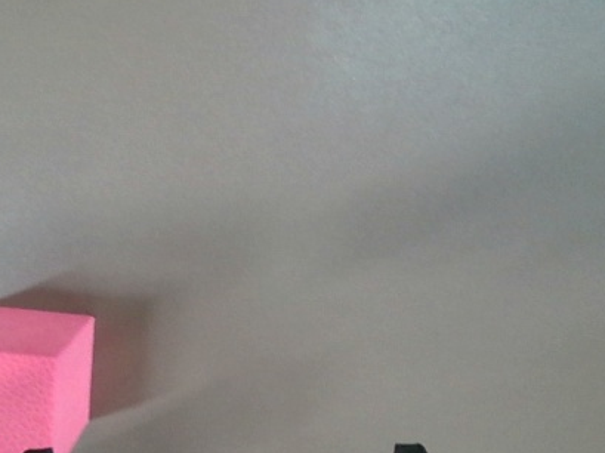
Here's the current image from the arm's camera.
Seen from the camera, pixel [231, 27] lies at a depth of 28 centimetres.
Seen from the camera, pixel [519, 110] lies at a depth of 29 centimetres.
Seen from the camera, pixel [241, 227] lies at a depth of 29 centimetres.
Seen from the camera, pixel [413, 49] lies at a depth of 29 centimetres.
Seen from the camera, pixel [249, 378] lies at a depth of 30 centimetres.
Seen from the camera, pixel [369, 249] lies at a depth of 30 centimetres.
